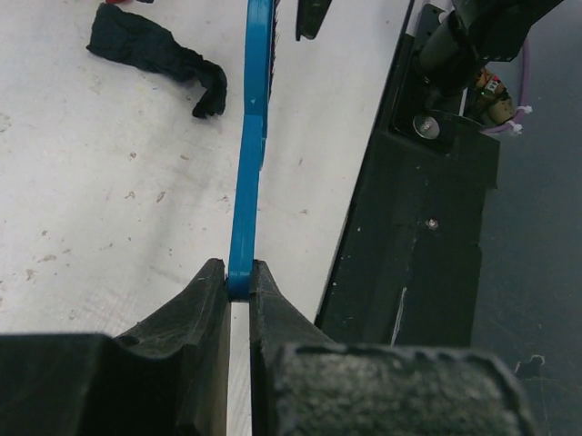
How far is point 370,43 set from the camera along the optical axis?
1.487ft

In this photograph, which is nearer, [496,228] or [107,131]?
[107,131]

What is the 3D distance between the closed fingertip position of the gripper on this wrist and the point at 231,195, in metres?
0.199

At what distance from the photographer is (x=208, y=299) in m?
0.096

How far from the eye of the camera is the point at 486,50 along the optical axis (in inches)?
14.68

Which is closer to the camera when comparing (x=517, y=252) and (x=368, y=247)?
(x=368, y=247)

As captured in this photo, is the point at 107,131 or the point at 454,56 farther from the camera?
the point at 454,56

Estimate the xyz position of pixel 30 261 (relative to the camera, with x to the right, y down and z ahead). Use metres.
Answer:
(-0.194, 0.032, 0.273)

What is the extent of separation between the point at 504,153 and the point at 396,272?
20.2cm

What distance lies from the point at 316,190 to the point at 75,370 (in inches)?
13.45

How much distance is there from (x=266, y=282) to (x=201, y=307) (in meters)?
0.025

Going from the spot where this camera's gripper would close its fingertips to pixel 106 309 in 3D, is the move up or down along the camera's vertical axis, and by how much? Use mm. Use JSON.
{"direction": "down", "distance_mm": 49}

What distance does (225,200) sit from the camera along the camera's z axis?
1.106 ft

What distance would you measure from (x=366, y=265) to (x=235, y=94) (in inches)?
7.94

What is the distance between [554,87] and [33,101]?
582mm

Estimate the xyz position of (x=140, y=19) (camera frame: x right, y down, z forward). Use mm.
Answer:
(-138, -182, 348)

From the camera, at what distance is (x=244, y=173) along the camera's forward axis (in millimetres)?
147

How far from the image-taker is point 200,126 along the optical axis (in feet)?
1.160

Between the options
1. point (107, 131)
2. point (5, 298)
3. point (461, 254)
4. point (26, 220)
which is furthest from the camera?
point (461, 254)

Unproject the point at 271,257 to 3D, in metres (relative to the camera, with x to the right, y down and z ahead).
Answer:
(-0.017, 0.033, 0.332)

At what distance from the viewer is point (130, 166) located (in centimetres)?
32.1

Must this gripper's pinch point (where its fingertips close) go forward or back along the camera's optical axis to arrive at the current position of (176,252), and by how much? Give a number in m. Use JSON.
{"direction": "forward", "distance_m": 0.161}

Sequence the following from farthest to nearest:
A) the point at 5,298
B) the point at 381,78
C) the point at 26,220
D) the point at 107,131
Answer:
the point at 381,78 → the point at 107,131 → the point at 26,220 → the point at 5,298

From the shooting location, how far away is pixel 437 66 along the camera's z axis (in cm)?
42.4

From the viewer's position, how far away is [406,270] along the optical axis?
365 millimetres

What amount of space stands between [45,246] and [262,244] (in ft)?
0.556

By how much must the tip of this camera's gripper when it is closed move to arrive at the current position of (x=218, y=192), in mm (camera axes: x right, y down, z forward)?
(-43, -41, 190)
